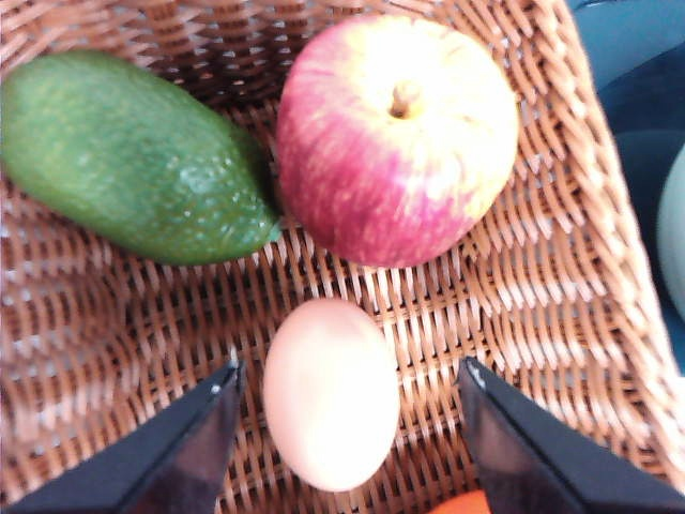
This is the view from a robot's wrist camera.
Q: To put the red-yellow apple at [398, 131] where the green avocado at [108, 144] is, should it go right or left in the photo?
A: left
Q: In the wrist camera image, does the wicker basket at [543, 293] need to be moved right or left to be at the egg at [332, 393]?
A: left
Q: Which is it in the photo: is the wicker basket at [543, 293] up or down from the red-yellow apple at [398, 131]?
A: down
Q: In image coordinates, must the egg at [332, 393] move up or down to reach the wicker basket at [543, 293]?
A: up
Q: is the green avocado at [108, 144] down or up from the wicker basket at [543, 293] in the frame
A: up
